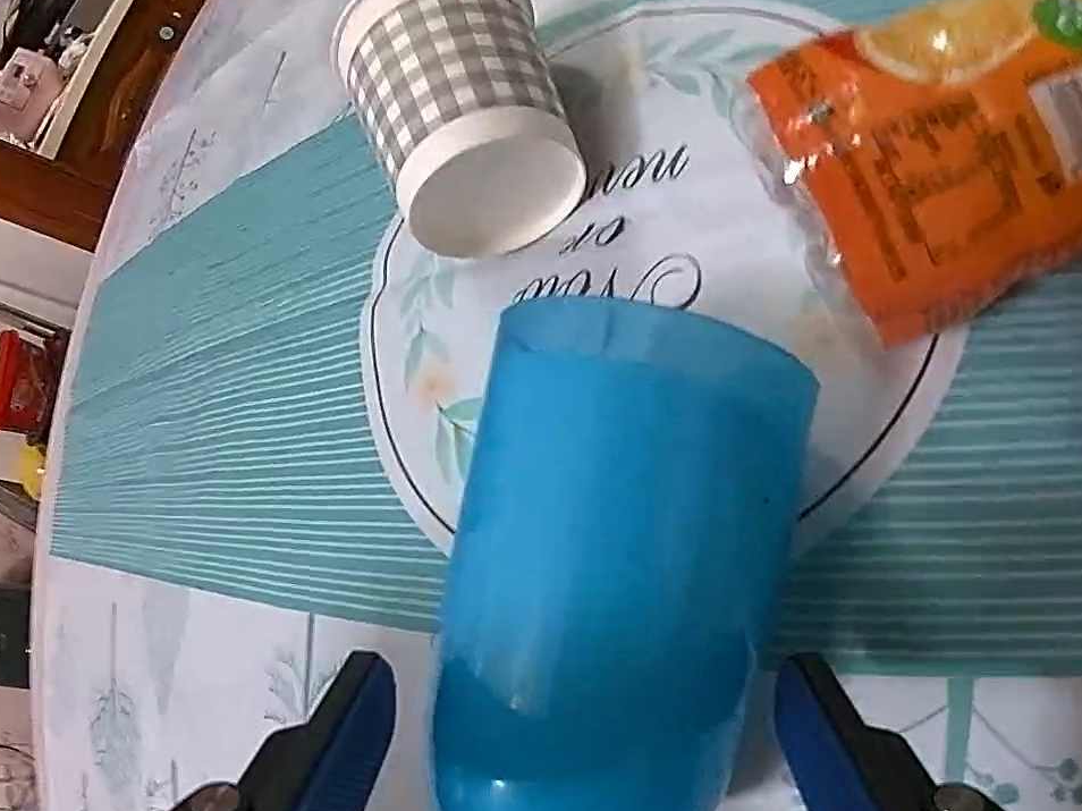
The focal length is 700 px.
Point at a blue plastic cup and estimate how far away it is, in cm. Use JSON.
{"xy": [635, 479], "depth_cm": 10.3}
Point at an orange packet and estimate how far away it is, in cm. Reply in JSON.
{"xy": [969, 141], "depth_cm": 8.9}
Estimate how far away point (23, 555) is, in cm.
127.6
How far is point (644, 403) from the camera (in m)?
0.103
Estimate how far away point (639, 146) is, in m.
0.191
